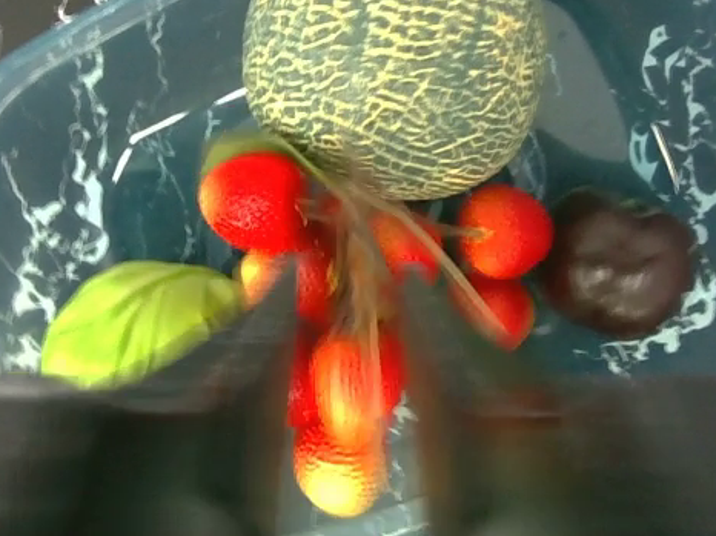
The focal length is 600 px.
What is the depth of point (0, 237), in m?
0.354
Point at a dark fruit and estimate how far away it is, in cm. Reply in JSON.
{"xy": [618, 264], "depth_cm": 23.9}
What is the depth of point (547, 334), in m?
0.296
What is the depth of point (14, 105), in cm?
27.7
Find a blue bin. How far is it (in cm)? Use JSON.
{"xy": [13, 158], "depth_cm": 35.7}
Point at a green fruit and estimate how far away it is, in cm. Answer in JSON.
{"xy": [135, 317], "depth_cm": 24.5}
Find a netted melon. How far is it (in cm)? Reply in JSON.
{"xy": [394, 49], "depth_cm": 19.3}
